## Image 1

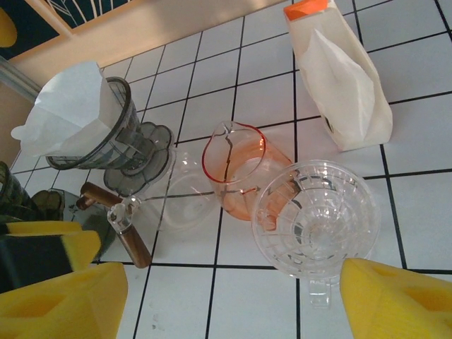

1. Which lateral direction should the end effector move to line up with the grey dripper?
left
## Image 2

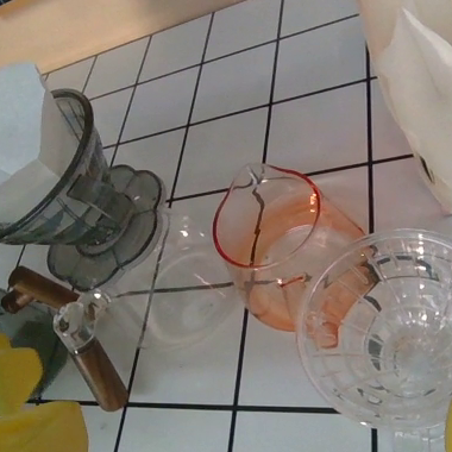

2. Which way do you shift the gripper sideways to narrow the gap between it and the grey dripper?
left
